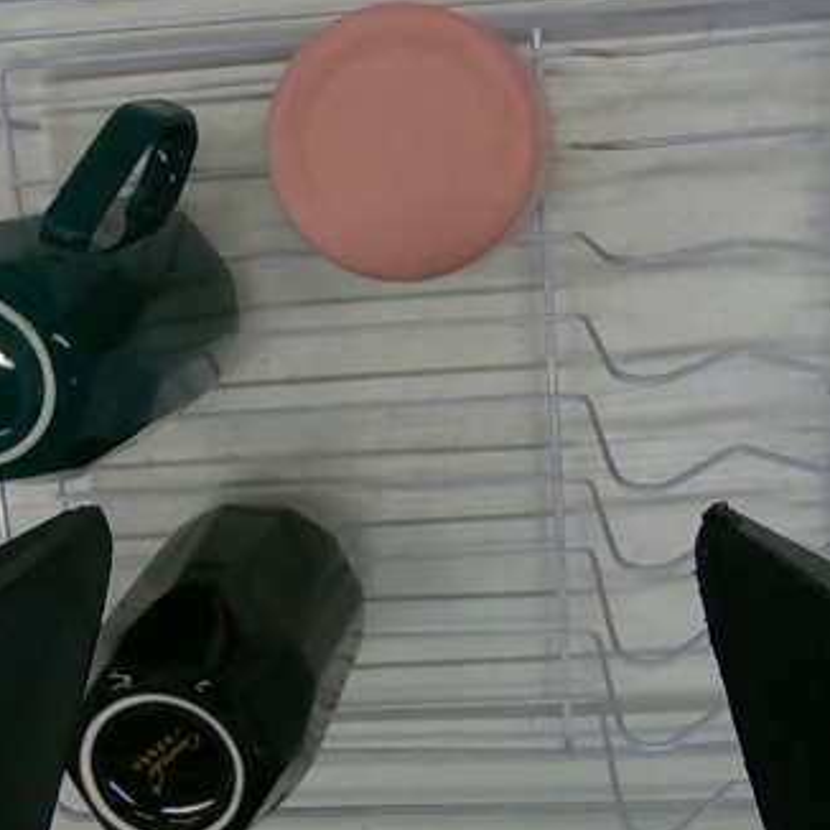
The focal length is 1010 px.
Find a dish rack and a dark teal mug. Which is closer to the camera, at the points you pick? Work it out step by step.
Dish rack: pixel (515, 431), depth ≈ 38.9 cm
Dark teal mug: pixel (39, 342), depth ≈ 25.2 cm
Compare the depths: 25.2 < 38.9
Closer to the camera: dark teal mug
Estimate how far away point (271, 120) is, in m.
0.22
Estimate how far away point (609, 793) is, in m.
0.41
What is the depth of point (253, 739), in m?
0.27
